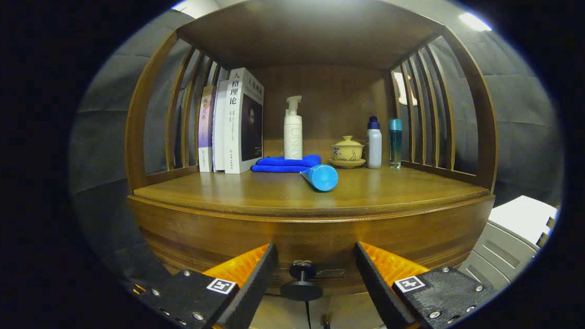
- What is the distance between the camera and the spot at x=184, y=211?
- approx. 15.3 centimeters
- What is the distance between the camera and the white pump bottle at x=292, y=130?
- approx. 38.4 centimeters
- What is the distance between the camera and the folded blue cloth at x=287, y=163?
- approx. 34.7 centimeters
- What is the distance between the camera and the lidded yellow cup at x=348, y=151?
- approx. 36.1 centimeters
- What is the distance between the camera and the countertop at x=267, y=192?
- approx. 20.0 centimeters
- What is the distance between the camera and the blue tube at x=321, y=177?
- approx. 19.3 centimeters
